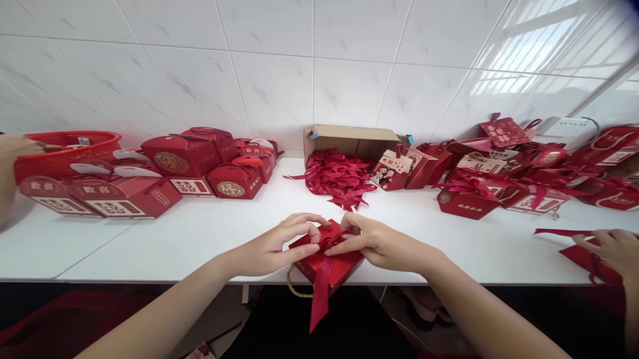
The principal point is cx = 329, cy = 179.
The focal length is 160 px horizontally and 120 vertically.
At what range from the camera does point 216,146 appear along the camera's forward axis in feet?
1.370

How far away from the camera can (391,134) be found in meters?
0.567

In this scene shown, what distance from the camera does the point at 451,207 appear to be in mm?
437

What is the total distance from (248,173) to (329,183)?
0.775 feet

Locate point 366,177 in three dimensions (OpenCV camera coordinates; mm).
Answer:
(125, -10, 539)

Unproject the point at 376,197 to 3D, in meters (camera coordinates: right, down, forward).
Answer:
(0.145, 0.072, 0.495)

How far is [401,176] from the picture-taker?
49.7cm

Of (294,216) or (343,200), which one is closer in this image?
(294,216)

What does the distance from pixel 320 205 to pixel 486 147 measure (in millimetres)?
649

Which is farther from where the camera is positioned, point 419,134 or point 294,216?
point 419,134

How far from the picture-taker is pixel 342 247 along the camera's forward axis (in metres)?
0.204

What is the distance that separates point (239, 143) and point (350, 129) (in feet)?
1.394

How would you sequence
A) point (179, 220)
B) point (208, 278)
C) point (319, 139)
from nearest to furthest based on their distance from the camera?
point (208, 278)
point (179, 220)
point (319, 139)

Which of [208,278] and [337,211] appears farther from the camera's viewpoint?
[337,211]

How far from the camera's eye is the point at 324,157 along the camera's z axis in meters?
0.621

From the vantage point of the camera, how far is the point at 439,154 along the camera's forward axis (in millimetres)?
543

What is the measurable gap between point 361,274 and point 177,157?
1.577 ft

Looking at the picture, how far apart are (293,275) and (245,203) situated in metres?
0.265

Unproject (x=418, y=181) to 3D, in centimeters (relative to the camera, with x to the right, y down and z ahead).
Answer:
(30.0, 0.6, 53.2)

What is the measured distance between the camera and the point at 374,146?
0.706 m

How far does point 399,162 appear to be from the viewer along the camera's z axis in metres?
0.496

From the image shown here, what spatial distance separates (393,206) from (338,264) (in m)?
0.305

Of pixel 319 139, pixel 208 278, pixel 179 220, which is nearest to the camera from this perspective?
pixel 208 278
